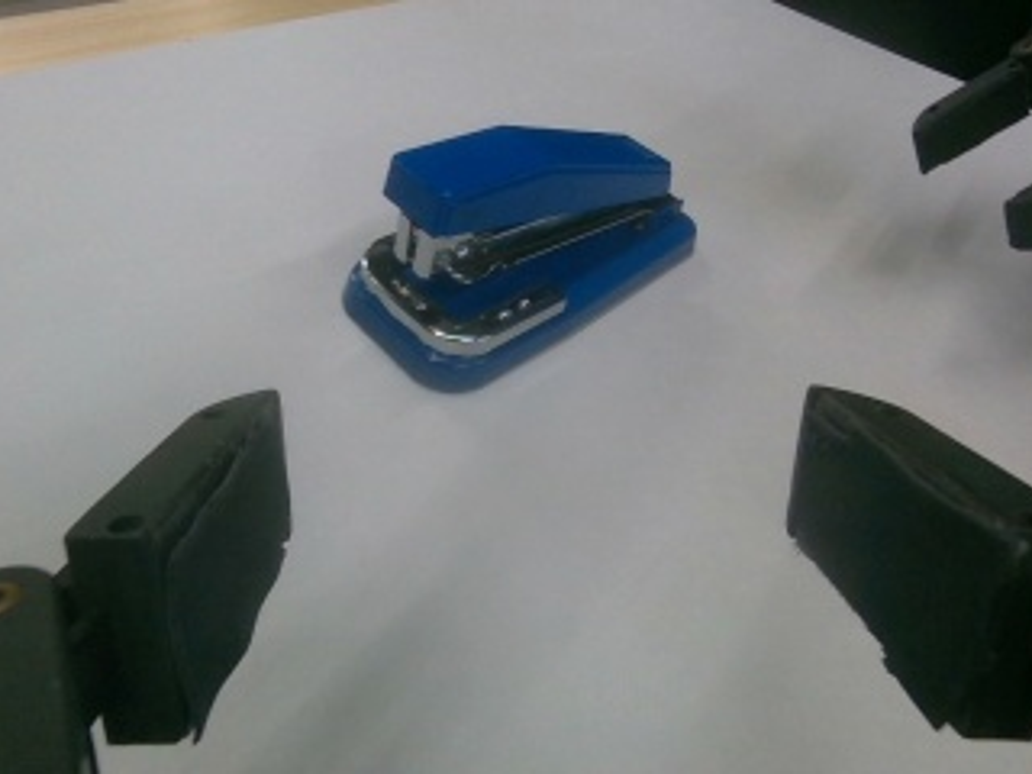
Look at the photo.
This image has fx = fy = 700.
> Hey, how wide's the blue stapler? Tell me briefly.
I'd say 0.067 m.
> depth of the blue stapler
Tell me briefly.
0.201 m, roughly.
